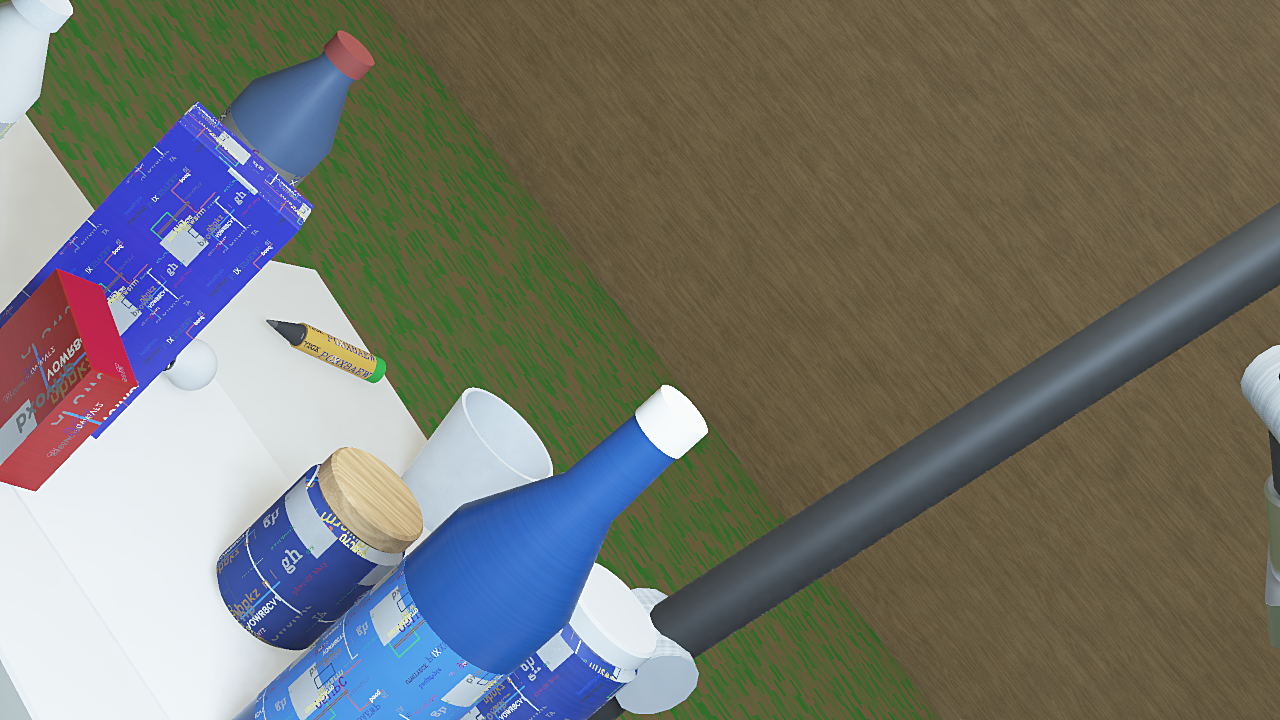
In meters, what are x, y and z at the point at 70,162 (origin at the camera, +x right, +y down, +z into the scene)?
(-0.842, -0.292, 3.022)

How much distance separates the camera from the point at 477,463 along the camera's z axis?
4.390 feet

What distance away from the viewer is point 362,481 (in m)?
1.109

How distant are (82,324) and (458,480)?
36.5cm

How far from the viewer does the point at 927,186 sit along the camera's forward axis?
420.1 centimetres

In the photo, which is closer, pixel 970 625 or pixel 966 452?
pixel 966 452

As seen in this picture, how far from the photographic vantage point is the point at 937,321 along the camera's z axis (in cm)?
419.3

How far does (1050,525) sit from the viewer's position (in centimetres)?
410.1

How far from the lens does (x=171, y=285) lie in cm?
110.1

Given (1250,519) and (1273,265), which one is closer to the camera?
(1273,265)

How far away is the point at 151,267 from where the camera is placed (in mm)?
1098

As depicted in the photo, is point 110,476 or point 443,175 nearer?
point 110,476

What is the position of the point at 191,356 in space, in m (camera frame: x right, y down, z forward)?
(-0.270, -0.002, 1.229)

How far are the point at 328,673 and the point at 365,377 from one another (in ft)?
1.623

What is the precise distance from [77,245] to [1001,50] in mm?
3265

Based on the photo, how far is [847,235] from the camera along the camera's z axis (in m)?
4.270

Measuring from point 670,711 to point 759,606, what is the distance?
6.819 feet
